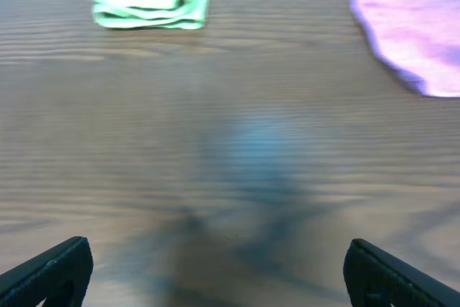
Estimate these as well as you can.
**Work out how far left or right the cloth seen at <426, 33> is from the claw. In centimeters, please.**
It comes to 23.9 cm right.

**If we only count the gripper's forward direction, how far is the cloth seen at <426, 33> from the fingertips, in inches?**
Close to 10.5 in.

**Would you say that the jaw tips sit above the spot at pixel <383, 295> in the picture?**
Yes.

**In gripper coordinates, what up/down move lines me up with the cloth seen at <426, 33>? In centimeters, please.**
Go 5.8 cm up.

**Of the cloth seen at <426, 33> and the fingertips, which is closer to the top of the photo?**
The cloth seen at <426, 33> is closer to the top edge than the fingertips.

